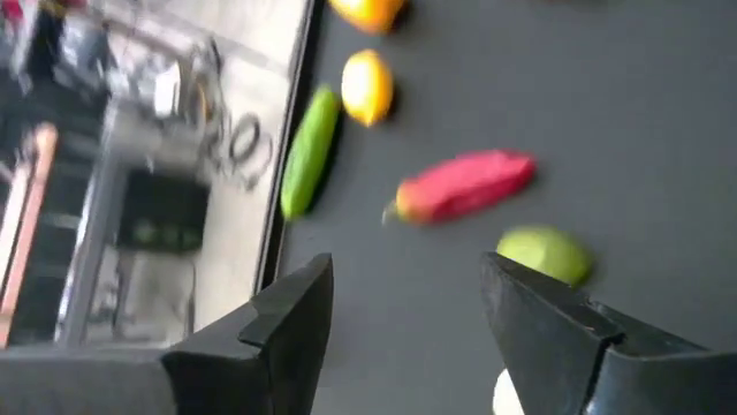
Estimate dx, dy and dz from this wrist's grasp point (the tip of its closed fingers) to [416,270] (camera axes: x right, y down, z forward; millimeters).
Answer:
(33, 37, 247)

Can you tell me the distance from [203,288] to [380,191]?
219.2 centimetres

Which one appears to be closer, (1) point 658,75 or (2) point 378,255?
(1) point 658,75

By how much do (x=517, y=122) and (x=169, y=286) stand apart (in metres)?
2.76

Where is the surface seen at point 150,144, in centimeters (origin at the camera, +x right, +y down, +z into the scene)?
(-172.8, -51.9, 289.3)

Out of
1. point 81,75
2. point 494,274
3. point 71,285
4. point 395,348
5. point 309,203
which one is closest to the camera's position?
point 494,274

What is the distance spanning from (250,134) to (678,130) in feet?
7.40

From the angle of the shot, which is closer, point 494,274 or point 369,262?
point 494,274

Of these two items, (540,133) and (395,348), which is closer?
(540,133)

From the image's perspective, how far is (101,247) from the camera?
224.9 cm

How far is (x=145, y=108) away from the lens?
3067 millimetres

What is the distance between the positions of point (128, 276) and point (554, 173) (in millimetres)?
2862

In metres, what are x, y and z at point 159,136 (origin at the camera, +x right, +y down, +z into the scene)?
(-1.765, -0.620, 3.083)

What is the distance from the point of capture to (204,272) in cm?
229.7

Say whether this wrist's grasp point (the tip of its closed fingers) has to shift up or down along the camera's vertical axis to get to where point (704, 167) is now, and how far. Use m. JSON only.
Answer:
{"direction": "up", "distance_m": 0.047}

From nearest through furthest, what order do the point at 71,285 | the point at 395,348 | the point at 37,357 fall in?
1. the point at 37,357
2. the point at 395,348
3. the point at 71,285

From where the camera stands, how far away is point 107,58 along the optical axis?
308.8cm

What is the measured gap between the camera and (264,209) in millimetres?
2015

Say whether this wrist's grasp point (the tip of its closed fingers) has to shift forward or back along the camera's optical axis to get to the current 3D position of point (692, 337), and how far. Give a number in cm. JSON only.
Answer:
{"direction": "forward", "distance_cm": 11.4}

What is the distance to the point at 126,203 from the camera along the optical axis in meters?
2.07

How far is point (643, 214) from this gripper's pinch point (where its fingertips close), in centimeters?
22.5

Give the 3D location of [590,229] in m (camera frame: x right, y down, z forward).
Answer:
(0.159, 0.014, 0.270)

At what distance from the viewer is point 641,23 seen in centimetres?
27.4

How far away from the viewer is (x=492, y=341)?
0.30m

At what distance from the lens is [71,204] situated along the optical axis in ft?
7.18

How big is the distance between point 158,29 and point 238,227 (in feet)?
6.63

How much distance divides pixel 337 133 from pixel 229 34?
279.1 centimetres
